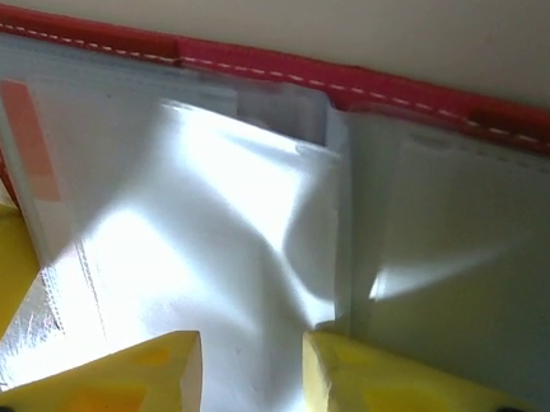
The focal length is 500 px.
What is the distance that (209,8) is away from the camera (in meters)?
0.07

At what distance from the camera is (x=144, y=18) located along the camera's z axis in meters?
0.08

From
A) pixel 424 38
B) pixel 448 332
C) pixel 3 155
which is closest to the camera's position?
pixel 424 38

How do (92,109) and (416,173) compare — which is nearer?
(416,173)

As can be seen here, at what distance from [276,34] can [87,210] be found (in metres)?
0.06

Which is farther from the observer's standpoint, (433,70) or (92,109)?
(92,109)

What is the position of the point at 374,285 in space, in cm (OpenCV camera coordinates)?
(1.6, 1.3, 8.2)

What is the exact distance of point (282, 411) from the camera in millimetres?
115

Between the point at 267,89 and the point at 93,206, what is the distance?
5.5 centimetres

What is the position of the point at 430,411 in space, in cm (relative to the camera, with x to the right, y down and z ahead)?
(2.2, 2.9, 7.3)

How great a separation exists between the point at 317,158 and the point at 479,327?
0.03m

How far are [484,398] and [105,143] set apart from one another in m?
0.08

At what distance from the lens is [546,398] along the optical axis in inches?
2.99

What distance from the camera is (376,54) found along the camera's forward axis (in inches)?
2.46

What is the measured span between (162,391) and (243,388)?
0.05m

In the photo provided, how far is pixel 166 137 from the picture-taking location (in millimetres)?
86

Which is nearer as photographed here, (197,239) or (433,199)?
(433,199)

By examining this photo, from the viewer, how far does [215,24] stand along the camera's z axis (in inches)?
2.80

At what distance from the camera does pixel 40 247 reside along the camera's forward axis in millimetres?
129

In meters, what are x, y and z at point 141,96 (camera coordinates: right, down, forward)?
(-0.023, -0.019, 0.084)

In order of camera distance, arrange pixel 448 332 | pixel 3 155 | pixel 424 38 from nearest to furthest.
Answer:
pixel 424 38 < pixel 448 332 < pixel 3 155

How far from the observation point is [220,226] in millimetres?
91
